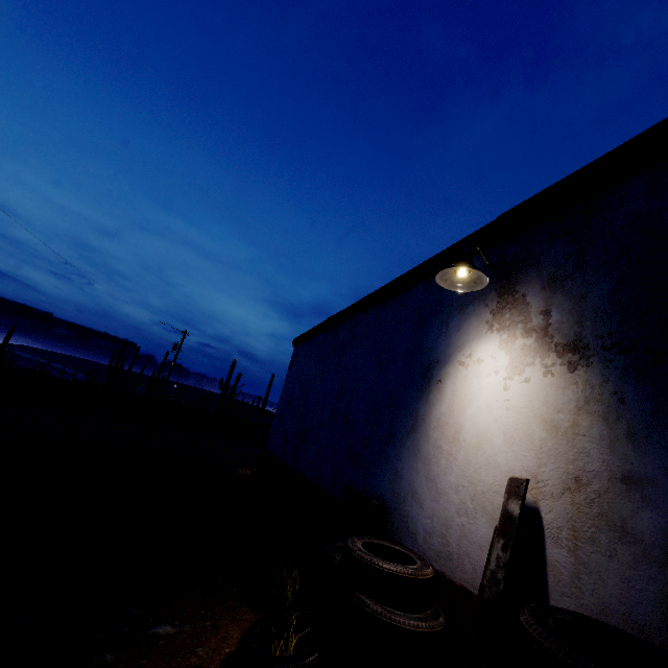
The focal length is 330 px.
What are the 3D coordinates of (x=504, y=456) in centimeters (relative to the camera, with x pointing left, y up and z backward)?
(-136, -98, -266)

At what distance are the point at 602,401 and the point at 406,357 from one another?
242cm

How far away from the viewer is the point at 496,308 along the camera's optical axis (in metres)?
3.27

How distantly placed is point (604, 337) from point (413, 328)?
93.8 inches

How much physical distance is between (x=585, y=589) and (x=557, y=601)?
0.66ft

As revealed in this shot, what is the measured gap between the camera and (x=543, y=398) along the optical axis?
253 centimetres

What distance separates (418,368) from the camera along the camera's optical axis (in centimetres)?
412

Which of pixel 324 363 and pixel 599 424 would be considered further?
pixel 324 363

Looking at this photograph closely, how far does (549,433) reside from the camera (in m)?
2.39

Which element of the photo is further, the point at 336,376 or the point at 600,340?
the point at 336,376

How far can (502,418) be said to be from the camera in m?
2.79

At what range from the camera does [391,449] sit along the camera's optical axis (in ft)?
13.3

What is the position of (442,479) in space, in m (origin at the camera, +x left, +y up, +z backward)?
(-1.03, -1.38, -3.18)

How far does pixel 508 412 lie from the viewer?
275cm

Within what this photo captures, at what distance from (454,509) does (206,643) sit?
7.25 feet

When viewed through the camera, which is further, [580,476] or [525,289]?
[525,289]

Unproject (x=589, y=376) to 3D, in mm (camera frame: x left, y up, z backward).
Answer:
(-1740, -288, -2277)

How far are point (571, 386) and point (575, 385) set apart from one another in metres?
0.03

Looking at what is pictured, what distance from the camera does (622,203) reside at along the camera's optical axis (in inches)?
97.0

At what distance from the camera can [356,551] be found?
2.41m

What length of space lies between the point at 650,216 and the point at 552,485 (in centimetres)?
194

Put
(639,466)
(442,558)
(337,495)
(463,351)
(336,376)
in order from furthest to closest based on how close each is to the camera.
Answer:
(336,376) → (337,495) → (463,351) → (442,558) → (639,466)

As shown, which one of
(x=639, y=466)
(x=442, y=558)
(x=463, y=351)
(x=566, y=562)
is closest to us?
(x=639, y=466)
